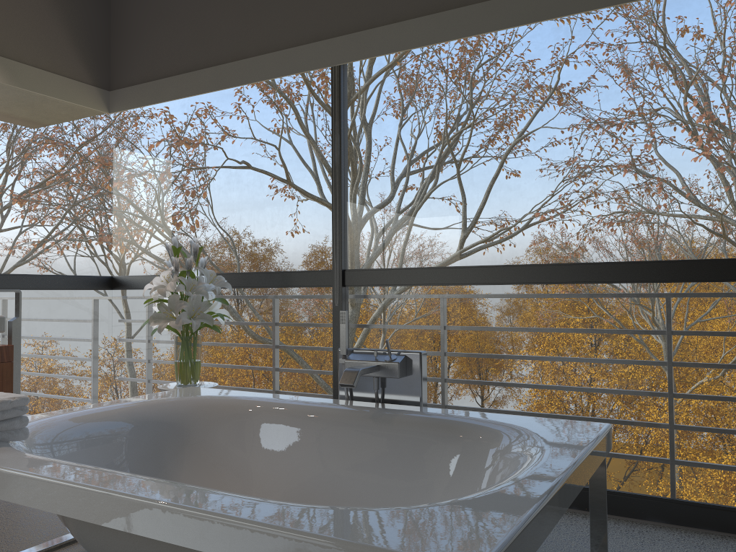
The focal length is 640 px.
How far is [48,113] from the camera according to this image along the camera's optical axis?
30.9 feet

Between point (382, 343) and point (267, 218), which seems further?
point (382, 343)

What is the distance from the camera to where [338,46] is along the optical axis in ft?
11.2

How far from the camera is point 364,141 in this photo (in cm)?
539

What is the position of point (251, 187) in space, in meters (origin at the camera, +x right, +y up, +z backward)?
(-1.08, 0.81, -5.89)

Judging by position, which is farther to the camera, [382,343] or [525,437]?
[382,343]

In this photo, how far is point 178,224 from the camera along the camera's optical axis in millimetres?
12553

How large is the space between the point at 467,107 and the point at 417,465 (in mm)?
16464

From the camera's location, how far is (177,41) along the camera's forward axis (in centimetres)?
403

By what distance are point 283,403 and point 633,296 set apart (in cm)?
408

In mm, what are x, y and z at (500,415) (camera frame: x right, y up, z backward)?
(485, -510, -2352)

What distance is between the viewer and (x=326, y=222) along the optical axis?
211 inches

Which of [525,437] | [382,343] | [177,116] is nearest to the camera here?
[525,437]

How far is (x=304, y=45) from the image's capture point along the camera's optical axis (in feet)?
11.6

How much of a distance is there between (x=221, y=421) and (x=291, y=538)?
1.59m

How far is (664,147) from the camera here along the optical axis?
434 cm

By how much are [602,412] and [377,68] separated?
4627 centimetres

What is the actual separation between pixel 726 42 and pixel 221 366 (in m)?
6.04

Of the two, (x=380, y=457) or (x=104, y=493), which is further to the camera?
(x=380, y=457)

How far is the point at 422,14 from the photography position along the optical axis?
3192 mm

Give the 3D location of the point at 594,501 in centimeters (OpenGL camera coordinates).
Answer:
(78, -77, -221)

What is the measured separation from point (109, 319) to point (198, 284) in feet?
13.4

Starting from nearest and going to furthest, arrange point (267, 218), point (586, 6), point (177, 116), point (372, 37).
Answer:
point (586, 6), point (372, 37), point (267, 218), point (177, 116)
